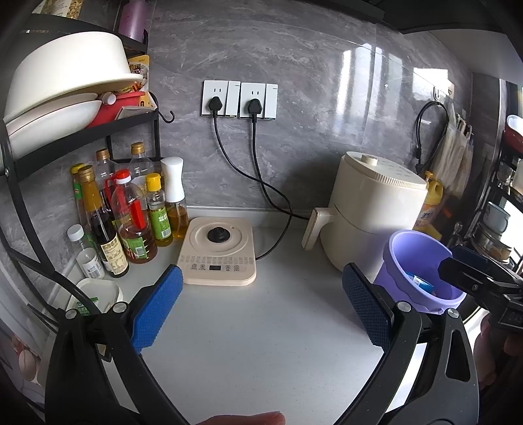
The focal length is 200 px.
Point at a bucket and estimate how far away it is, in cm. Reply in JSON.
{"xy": [411, 251], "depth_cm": 33.6}
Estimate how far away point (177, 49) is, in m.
0.331
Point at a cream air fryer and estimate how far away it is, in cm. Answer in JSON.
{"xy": [376, 196], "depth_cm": 33.3}
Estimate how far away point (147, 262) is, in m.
0.413
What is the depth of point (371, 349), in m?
0.266
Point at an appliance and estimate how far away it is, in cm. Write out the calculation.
Position in the image: (216, 254)
Endpoints: (180, 250), (254, 252)
Apparent size = sqrt((254 - 180)**2 + (252 - 250)**2) = 74 px
Actual size ~ 17.0 cm
Distance from the camera = focal length * actual size / apparent size = 200 * 17.0 / 74 = 45.9 cm
